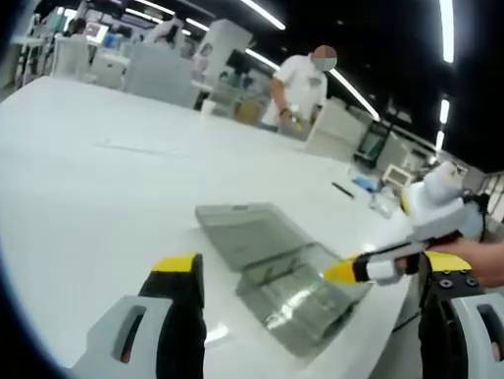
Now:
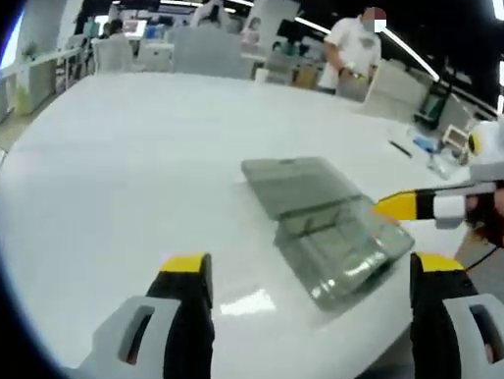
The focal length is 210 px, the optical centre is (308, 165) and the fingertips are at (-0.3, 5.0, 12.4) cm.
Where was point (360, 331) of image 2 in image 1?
[335, 368]
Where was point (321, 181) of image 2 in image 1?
[274, 229]
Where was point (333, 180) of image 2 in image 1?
[287, 228]
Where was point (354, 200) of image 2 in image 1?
[308, 248]
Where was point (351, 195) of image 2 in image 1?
[305, 244]
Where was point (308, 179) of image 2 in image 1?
[261, 225]
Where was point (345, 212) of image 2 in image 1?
[301, 259]
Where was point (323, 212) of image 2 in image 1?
[281, 261]
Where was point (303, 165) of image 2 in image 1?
[255, 212]
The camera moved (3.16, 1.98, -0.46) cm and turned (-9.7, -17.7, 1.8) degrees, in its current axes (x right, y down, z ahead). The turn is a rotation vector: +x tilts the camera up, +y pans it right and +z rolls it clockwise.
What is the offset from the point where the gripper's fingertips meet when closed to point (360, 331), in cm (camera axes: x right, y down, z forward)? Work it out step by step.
In image 1: (335, 368)
Lens distortion: large, but it mostly cancels out here
Without the rotation = (335, 368) rotated by (9.7, 17.7, -1.8) degrees = (403, 321)
Shift in x = 403 - 360 = 43 px
Pixels from centre = 403 - 308 = 95 px
Depth = (focal length * move right - pixels from centre * move ahead) / shift = (210 * 3.16 - 95 * (-0.46)) / 43 = (663.6 - (-43.7)) / 43 = 707.3 / 43 = 16.4 cm
Right of the camera ≈ 5.5 cm
Down from the camera ≈ 17.5 cm
Offset = (right, down, depth) - fingertips = (5.5, 17.5, 16.4) - (-0.3, 5.0, 12.4) = (5.8, 12.5, 4.0) cm
Between the fingers? no
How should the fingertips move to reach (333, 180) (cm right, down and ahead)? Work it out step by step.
In image 1: (287, 228)
Lens distortion: too large to triangulate
Depth ≈ 37.5 cm
Right of the camera = (x - centre x) * depth / focal length = (333 - 308) * 37.5 / 210 = 4.5 cm
Down from the camera = (y - centre y) * depth / focal length = (180 - 165) * 37.5 / 210 = 2.7 cm
Offset = (right, down, depth) - fingertips = (4.5, 2.7, 37.5) - (-0.3, 5.0, 12.4) = (4.8, -2.3, 25.1) cm
Between the fingers? no
